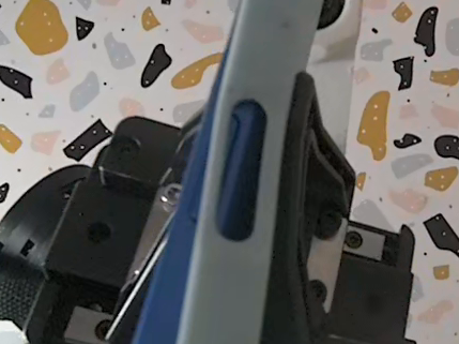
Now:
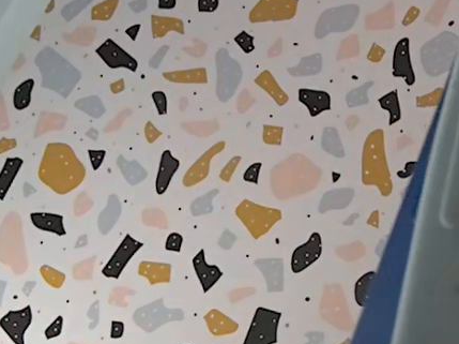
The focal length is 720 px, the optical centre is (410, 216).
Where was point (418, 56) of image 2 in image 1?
[444, 30]
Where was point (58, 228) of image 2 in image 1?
[24, 90]
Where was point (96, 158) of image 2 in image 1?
[83, 28]
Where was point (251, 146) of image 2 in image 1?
hidden
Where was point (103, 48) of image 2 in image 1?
out of view
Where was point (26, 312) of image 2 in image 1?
out of view
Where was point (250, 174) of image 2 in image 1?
hidden
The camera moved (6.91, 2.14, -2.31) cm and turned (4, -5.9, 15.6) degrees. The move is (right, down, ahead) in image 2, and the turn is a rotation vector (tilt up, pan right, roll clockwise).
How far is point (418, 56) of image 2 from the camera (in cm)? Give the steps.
Match in image 1: (444, 30)
Lens distortion: small, but non-square pixels can throw off triangulation
Depth: about 88.0 cm
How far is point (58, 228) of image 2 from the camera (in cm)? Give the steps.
Match in image 1: (24, 90)
Lens distortion: small, but non-square pixels can throw off triangulation
Depth: about 86.7 cm
